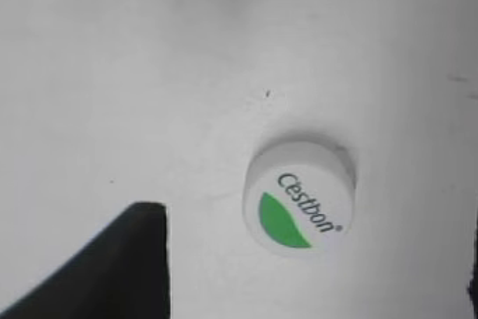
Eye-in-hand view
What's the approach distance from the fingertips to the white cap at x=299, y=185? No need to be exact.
2 inches
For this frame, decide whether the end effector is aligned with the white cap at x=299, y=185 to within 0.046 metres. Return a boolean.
true
